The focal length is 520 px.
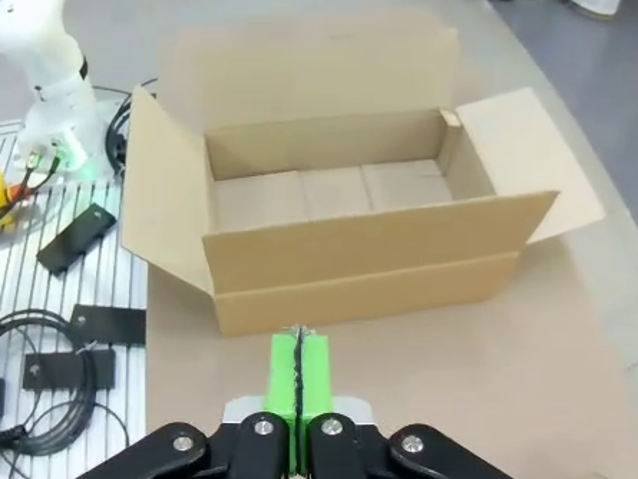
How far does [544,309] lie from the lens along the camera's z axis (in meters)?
0.647

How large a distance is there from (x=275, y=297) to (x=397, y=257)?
0.435ft

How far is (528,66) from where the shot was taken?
2.407 meters

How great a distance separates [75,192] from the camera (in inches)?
35.84

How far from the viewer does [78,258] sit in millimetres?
832

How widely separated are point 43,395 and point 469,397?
1.955 feet

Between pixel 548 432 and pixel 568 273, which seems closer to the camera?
pixel 548 432

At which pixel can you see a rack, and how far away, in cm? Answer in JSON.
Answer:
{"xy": [52, 334], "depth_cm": 74.2}

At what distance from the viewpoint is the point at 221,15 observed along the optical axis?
252.8 centimetres

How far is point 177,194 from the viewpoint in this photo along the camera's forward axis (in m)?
0.554

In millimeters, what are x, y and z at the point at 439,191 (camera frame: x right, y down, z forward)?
(178, -69, 752)

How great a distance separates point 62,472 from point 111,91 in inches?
31.72

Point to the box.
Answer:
(343, 215)

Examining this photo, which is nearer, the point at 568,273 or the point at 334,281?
the point at 334,281

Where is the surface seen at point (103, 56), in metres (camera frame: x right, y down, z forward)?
(-1.041, -0.894, 2.292)

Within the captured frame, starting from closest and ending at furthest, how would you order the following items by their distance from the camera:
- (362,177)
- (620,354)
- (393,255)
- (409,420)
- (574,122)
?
(393,255) < (409,420) < (362,177) < (620,354) < (574,122)

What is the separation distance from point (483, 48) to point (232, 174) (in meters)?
2.170

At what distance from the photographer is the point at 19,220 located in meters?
0.869

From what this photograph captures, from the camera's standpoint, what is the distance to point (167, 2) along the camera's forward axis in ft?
8.546
